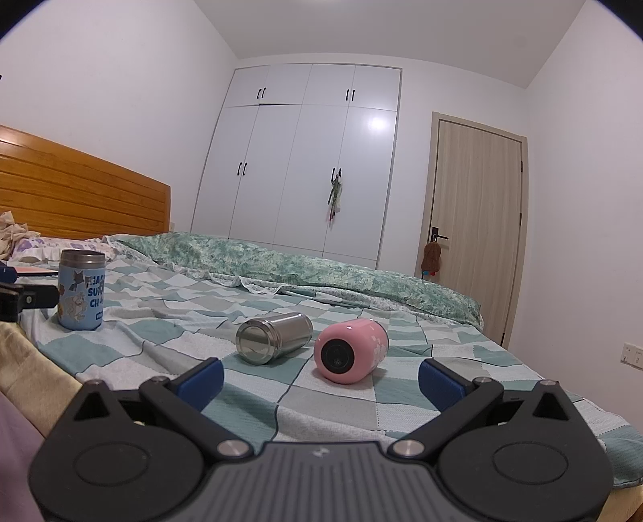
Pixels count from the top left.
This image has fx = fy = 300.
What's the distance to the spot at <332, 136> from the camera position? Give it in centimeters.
~233.8 cm
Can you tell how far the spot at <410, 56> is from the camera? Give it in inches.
~84.6 in
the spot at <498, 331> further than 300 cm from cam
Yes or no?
no
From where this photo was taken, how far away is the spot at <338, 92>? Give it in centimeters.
~230.9 cm
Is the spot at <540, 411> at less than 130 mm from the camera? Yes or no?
yes
